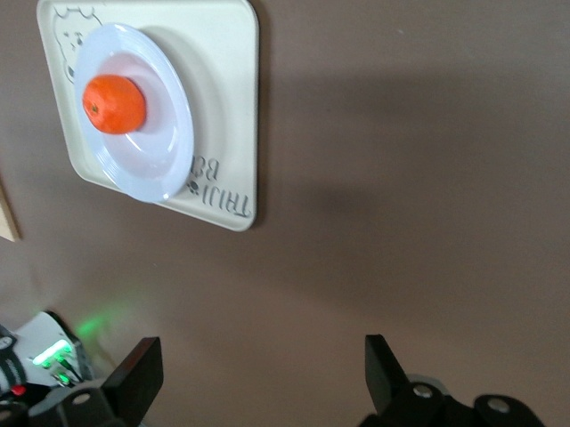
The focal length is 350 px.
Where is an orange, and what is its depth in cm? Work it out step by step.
Location: (113, 101)
Edge pixels: (114, 75), (114, 133)
Size in the image = 133 − 75 = 58 px
Actual size ≈ 7.2 cm
Depth = focal length × actual size ÷ size in the image = 350 × 7.2 ÷ 58 = 43.4 cm
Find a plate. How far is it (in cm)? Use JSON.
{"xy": [147, 160], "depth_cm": 50.0}
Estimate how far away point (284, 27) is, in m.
0.332
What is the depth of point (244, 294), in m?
0.503
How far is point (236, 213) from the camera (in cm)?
44.8
